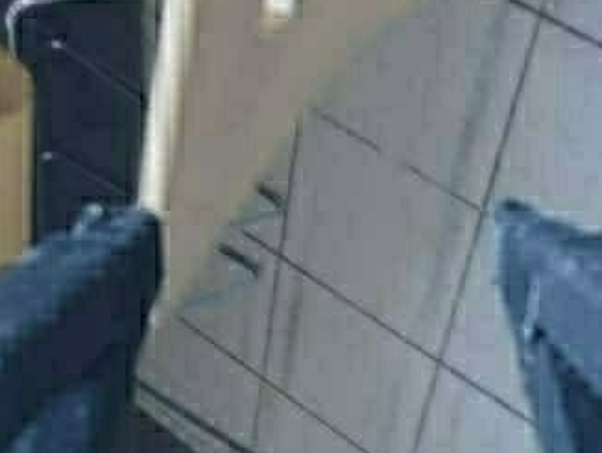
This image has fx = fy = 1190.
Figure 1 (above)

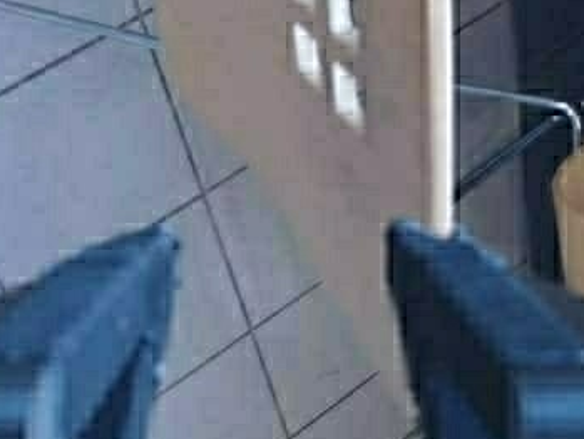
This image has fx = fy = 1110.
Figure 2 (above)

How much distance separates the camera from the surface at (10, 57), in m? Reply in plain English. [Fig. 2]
Around 1.23 m.
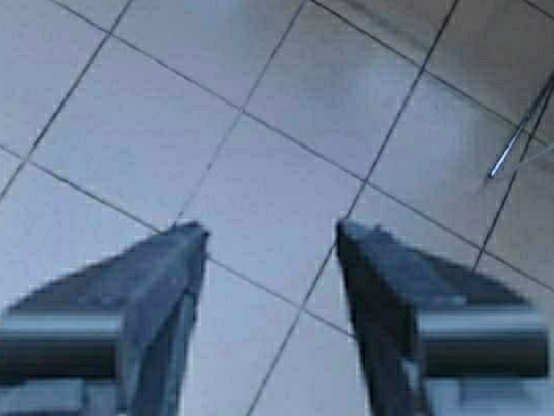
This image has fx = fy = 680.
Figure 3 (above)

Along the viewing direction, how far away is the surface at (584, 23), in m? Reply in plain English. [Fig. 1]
I'd estimate 1.24 m.
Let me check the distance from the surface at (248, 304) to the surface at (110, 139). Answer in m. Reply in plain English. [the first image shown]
Roughly 0.33 m in a straight line.
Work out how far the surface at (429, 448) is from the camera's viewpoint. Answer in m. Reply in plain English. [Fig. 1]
Roughly 1.78 m from the viewpoint.
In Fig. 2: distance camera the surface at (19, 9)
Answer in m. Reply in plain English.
It's about 1.19 m away.
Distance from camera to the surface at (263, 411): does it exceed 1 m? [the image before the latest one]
Yep.
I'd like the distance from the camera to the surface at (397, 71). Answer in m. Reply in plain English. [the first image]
The depth is 1.42 m.
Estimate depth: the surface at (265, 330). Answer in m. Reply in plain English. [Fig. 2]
It's 1.71 m away.
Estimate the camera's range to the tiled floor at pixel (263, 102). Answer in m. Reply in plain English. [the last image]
Roughly 1.34 m from the viewpoint.
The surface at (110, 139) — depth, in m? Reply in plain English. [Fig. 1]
Roughly 1.83 m.
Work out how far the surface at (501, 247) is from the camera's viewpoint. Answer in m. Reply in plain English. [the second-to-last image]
Its depth is about 1.97 m.
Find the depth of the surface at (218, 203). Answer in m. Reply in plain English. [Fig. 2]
Estimated at 1.52 m.
